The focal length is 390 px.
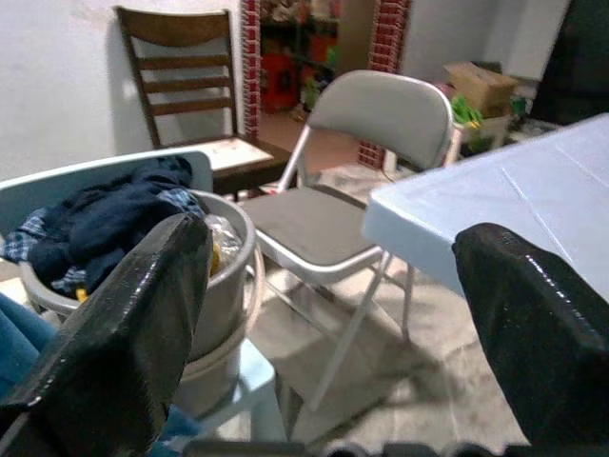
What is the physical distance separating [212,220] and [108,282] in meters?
0.621

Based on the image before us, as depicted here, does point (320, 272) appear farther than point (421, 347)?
No

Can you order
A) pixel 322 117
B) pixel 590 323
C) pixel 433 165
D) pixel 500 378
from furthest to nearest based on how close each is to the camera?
pixel 322 117 > pixel 433 165 > pixel 500 378 > pixel 590 323

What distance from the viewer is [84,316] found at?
0.205 feet

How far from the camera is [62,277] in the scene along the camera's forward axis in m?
0.528

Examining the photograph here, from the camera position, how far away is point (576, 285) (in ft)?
0.227

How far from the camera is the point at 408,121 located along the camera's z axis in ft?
3.268

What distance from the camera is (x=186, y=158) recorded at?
79.3 centimetres

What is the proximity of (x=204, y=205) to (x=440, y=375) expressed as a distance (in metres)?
0.849

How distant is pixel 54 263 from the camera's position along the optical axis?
52.8 centimetres

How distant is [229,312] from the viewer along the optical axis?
0.584m

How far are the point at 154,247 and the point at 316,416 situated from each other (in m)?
1.055

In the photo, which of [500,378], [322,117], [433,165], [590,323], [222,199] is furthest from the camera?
[322,117]

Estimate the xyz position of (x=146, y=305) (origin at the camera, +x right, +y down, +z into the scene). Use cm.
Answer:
(-2.7, 1.4, 6.5)

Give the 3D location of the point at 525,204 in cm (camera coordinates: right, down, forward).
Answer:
(22.8, -2.2, 39.8)

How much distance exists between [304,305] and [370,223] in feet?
3.315

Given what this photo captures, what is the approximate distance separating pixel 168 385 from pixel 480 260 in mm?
74

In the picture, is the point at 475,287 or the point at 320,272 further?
the point at 320,272

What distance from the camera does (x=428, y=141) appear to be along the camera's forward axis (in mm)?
940

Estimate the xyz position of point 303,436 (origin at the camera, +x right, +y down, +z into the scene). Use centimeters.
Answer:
(-0.6, 52.7, 95.8)

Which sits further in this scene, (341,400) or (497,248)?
(341,400)

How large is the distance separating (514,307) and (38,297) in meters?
0.564

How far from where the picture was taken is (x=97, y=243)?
1.578ft
